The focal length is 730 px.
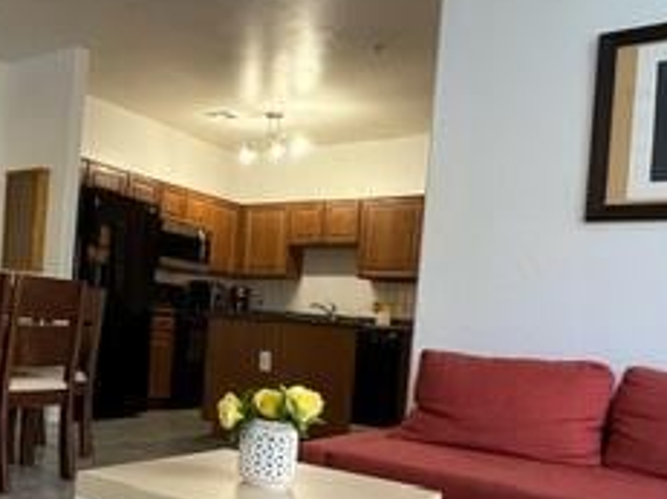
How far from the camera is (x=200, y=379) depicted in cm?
625

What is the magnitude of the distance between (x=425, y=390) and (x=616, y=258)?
0.76 meters

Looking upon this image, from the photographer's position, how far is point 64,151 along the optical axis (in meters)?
4.51

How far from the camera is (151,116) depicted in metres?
6.01

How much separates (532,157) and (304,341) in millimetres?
2045

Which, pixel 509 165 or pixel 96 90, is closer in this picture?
pixel 509 165

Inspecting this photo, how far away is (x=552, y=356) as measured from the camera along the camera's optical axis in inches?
111

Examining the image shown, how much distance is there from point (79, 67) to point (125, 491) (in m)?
3.77

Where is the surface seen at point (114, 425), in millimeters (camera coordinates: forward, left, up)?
(4738, 1522, -1214)

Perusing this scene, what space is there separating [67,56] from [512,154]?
2969 mm

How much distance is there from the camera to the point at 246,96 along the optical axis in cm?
549

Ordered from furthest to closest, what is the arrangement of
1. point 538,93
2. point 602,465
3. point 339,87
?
point 339,87, point 538,93, point 602,465

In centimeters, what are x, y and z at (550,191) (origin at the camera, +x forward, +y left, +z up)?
(290, -71, 19)

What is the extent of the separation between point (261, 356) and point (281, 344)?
159mm

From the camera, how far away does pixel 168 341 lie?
5858 millimetres

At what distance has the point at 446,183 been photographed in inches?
119

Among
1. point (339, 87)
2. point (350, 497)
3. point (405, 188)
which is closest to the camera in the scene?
point (350, 497)

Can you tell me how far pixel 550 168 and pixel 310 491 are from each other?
5.71 ft

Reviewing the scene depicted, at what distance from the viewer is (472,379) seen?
2.63 meters

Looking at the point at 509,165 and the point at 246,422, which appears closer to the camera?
the point at 246,422

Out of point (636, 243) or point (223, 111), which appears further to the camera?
point (223, 111)

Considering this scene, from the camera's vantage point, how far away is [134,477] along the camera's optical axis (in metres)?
1.47

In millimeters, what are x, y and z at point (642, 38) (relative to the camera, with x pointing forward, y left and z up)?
(2820, -946, 674)
